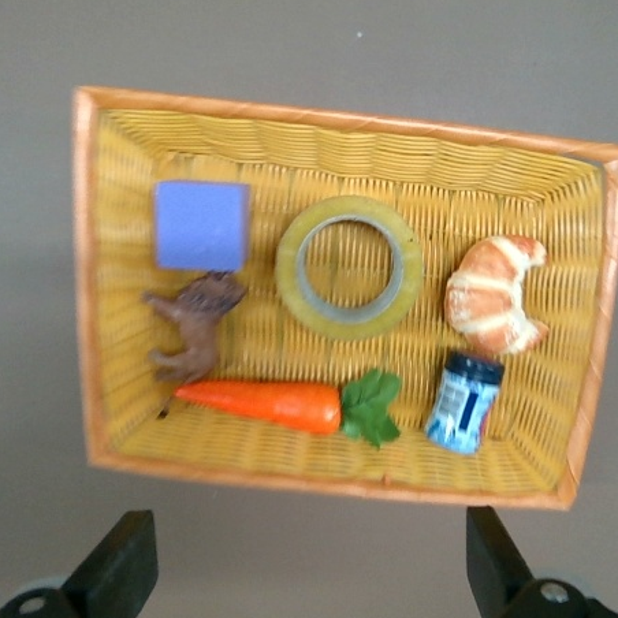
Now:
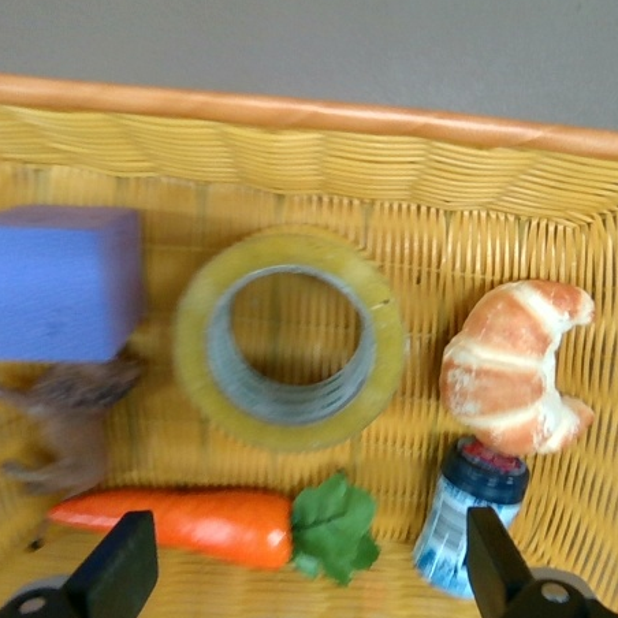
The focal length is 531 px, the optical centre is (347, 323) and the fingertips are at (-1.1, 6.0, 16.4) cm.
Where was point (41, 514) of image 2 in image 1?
[170, 393]
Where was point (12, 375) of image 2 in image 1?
[165, 289]
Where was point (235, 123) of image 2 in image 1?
[325, 127]
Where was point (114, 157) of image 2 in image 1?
[242, 149]
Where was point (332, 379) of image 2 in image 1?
[372, 301]
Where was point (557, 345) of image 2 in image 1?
[522, 278]
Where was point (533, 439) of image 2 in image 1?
[506, 338]
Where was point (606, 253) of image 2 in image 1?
[554, 219]
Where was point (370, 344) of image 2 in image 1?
[399, 268]
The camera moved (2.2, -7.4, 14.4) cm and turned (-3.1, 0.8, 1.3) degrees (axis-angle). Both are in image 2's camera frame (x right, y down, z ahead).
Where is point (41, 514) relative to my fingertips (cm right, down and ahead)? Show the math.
In image 1: (170, 393)
Lens distortion: small
Without the rotation = (170, 393) rotated by (3.1, -0.8, -1.3) degrees = (164, 368)
Disparity in y = 368 − 514 = -146 px
Pixels from centre = 368 − 323 = 45 px
Depth = (focal length × move down − pixels from centre × move ahead) / disparity = (531 × (-7.4) − 45 × 14.4) / (-146) = (-3929.4 − 648) / (-146) = -4577.4 / (-146) = 31.4 cm
Right of the camera ≈ -18.3 cm
Down from the camera ≈ 11.5 cm
From the fingertips = (right, down, depth) − fingertips = (-18.3, 11.5, 31.4) − (-1.1, 6.0, 16.4) = (-17.2, 5.5, 15.0) cm
Between the fingers? no
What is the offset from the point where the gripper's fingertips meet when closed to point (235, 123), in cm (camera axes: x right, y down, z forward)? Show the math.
In image 1: (325, 127)
Lens distortion: small
Without the rotation = (325, 127) rotated by (3.1, -0.8, -1.3) degrees = (312, 94)
Disparity in x = 312 − 235 = 77 px
Pixels from centre = 312 − 347 = -35 px
Depth = (focal length × move right − pixels from centre × move ahead) / disparity = (531 × 2.2 − (-35) × 14.4) / 77 = (1168.2 − (-504)) / 77 = 1672.2 / 77 = 21.7 cm
Right of the camera = (x − centre x) × depth / focal length = (235 − 347) × 21.7 / 531 = -4.6 cm
Down from the camera = (y − centre y) × depth / focal length = (123 − 323) × 21.7 / 531 = -8.2 cm
From the fingertips = (right, down, depth) − fingertips = (-4.6, -8.2, 21.7) − (-1.1, 6.0, 16.4) = (-3.5, -14.2, 5.3) cm
Between the fingers? no
